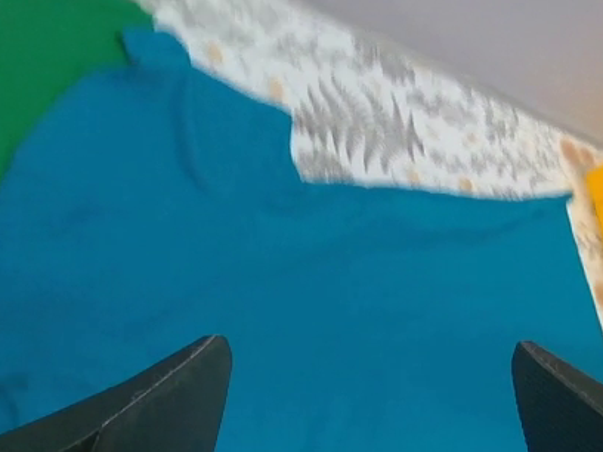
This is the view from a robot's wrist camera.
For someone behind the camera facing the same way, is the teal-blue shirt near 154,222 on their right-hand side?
no
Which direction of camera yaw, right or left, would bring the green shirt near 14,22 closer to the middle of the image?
left
